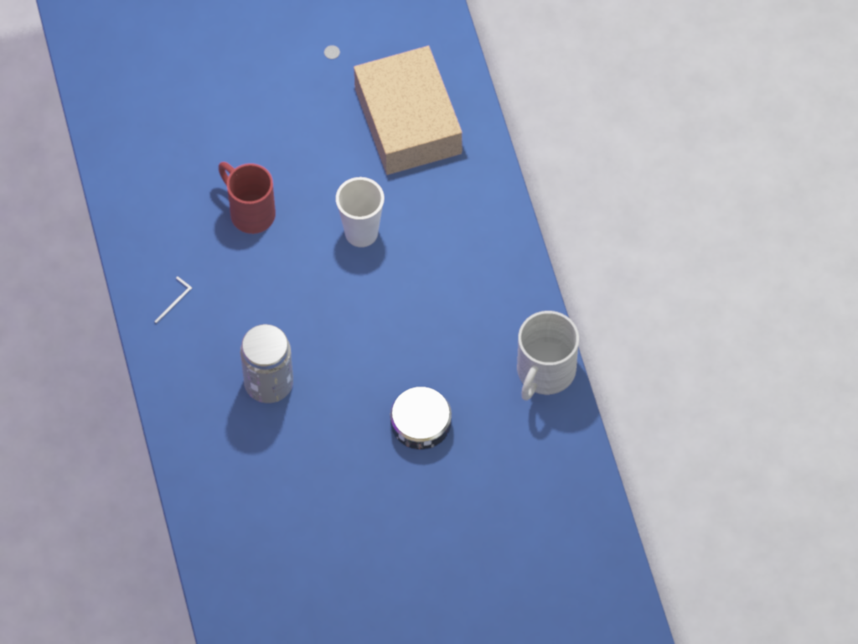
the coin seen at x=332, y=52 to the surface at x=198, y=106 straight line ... 0.7 feet
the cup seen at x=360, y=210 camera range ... 14.5 feet
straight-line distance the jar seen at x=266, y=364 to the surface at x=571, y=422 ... 1.4 feet
